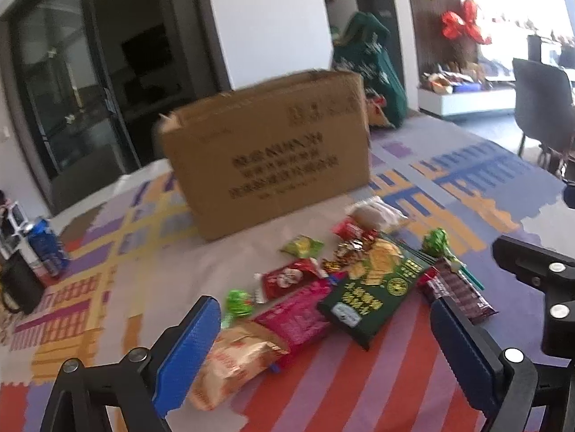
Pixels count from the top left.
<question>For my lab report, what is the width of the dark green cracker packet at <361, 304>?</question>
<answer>The dark green cracker packet at <361, 304> is approximately 48 mm in width.</answer>
